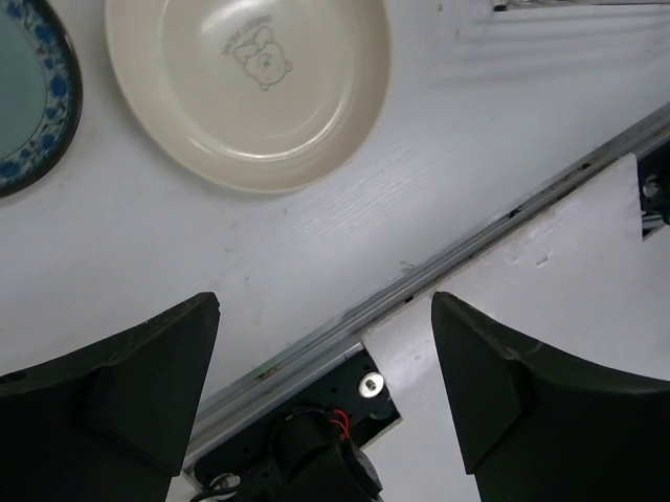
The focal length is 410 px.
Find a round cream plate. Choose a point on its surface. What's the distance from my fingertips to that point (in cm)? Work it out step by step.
Where the fingertips would meet: pixel (321, 301), depth: about 14.9 cm
Round cream plate: pixel (262, 93), depth: about 30.5 cm
Forward = object depth - fingertip depth = 30.5 - 14.9 = 15.6 cm
Right of the fingertips: about -5.1 cm
Down from the fingertips: about -13.9 cm
Distance = sqrt(forward^2 + right^2 + down^2) = sqrt(15.6^2 + (-5.1)^2 + (-13.9)^2) = 21.5 cm
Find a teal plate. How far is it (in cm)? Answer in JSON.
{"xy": [40, 75], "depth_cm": 24.7}
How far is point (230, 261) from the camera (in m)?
0.34
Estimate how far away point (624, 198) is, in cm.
50.7
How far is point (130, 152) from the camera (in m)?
0.29
